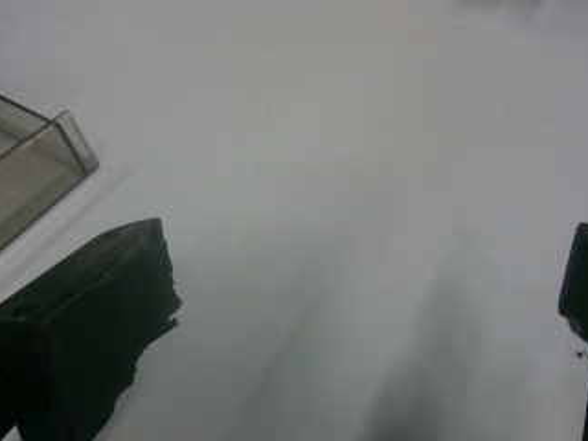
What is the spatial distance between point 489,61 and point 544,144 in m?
0.07

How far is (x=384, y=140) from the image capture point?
0.618ft

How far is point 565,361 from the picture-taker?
12.9 centimetres

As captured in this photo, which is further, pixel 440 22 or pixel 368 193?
pixel 440 22

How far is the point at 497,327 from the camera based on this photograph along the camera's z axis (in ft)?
0.44

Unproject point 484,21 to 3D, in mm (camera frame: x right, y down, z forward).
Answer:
(127, -133, 254)

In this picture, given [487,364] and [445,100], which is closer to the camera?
[487,364]

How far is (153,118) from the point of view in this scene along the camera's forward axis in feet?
0.64

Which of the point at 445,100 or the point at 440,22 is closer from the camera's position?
the point at 445,100

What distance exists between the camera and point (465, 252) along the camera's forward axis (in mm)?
153

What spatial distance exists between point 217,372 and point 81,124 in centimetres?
13.6

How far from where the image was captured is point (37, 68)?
0.710 feet

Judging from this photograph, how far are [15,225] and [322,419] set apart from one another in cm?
13.2

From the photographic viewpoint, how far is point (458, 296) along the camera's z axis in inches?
5.61

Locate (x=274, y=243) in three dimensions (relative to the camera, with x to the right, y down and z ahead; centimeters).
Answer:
(-0.7, 0.9, 15.5)

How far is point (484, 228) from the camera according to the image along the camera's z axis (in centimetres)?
15.9

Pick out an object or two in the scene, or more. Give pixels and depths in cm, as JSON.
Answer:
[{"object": "box", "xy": [2, 175], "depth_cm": 14.2}]

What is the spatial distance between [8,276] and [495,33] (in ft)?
0.94
